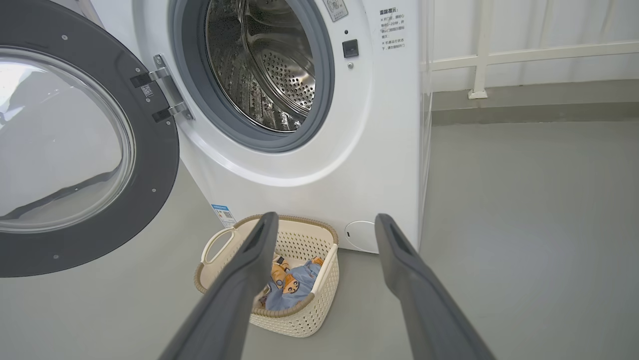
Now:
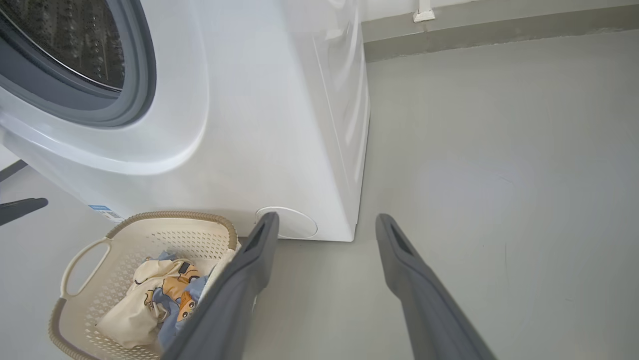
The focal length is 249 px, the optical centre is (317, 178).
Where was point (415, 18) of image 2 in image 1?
[470, 95]
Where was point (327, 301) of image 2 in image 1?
[394, 301]
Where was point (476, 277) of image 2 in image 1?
[517, 299]
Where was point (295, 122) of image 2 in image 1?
[403, 163]
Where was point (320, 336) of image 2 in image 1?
[388, 325]
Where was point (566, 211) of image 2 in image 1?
[595, 260]
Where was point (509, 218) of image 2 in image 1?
[546, 259]
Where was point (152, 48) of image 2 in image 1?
[327, 114]
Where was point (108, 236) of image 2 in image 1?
[234, 226]
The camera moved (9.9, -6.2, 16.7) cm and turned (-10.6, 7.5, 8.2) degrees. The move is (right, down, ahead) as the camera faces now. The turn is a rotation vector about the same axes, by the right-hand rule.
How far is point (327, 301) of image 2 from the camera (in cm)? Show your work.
In image 1: (394, 301)
Lens distortion: small
Without the rotation = (394, 301) rotated by (10.6, -7.5, -8.2) degrees = (368, 236)
Shift in y = 236 - 301 = -65 px
Pixels from centre = 236 - 178 = 58 px
Depth = (focal length * move down - pixels from centre * move ahead) / shift = (249 * (-6.2) - 58 * 16.7) / (-65) = (-1543.8 - 968.6) / (-65) = -2512.4 / (-65) = 38.7 cm
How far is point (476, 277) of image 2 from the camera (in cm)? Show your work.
In image 1: (517, 299)
Lens distortion: small
Without the rotation = (517, 299) rotated by (10.6, -7.5, -8.2) degrees = (469, 216)
Shift in y = 216 - 277 = -61 px
Pixels from centre = 216 - 178 = 38 px
Depth = (focal length * move down - pixels from centre * move ahead) / shift = (249 * (-6.2) - 38 * 16.7) / (-61) = (-1543.8 - 634.6) / (-61) = -2178.4 / (-61) = 35.7 cm
